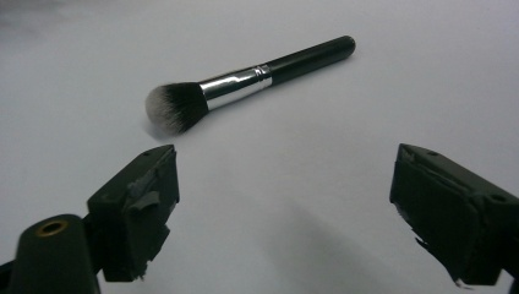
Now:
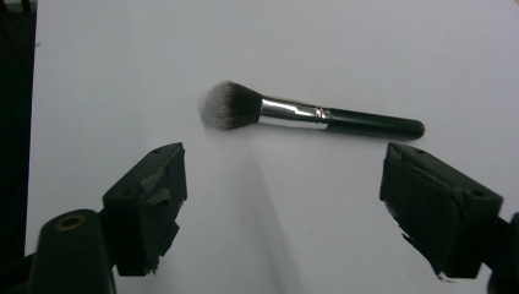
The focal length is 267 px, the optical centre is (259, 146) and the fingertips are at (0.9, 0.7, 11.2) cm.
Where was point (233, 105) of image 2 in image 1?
[176, 103]
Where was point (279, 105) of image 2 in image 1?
[218, 83]
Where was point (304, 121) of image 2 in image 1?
[249, 85]
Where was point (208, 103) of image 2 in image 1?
[151, 115]
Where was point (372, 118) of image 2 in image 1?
[304, 52]
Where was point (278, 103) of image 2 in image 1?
[216, 81]
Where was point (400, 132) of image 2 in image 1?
[335, 52]
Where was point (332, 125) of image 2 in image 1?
[276, 76]
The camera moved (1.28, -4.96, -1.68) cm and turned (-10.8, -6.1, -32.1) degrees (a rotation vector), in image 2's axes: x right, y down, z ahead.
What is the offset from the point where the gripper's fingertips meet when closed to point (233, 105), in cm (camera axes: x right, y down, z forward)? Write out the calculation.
In image 1: (176, 103)
Lens distortion: small
With the camera's turn undone = (176, 103) rotated by (10.8, 6.1, 32.1) degrees = (251, 21)
Parallax in y = 21 - 105 = -84 px
Pixels from centre = 21 - 146 = -125 px
Depth = (focal length · move down - pixels from centre · move ahead) / parallax = (267 · (-4.96) - (-125) · (-1.68)) / (-84) = (-1324.32 - 210) / (-84) = -1534.32 / (-84) = 18.3 cm
Right of the camera = (x - centre x) · depth / focal length = (233 - 259) · 18.3 / 267 = -1.8 cm
Down from the camera = (y - centre y) · depth / focal length = (105 - 146) · 18.3 / 267 = -2.8 cm
From the fingertips = (right, down, depth) - fingertips = (-1.8, -2.8, 18.3) - (0.9, 0.7, 11.2) = (-2.7, -3.5, 7.1) cm
Between the fingers? no
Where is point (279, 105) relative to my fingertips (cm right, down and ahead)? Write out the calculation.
In image 1: (218, 83)
Lens distortion: small
With the camera's turn undone = (218, 83) rotated by (10.8, 6.1, 32.1) degrees = (300, 24)
Parallax in y = 24 - 105 = -81 px
Pixels from centre = 24 - 146 = -122 px
Depth = (focal length · move down - pixels from centre · move ahead) / parallax = (267 · (-4.96) - (-122) · (-1.68)) / (-81) = (-1324.32 - 204.96) / (-81) = -1529.28 / (-81) = 18.9 cm
Right of the camera = (x - centre x) · depth / focal length = (279 - 259) · 18.9 / 267 = 1.4 cm
Down from the camera = (y - centre y) · depth / focal length = (105 - 146) · 18.9 / 267 = -2.9 cm
From the fingertips = (right, down, depth) - fingertips = (1.4, -2.9, 18.9) - (0.9, 0.7, 11.2) = (0.5, -3.6, 7.7) cm
Between the fingers? no
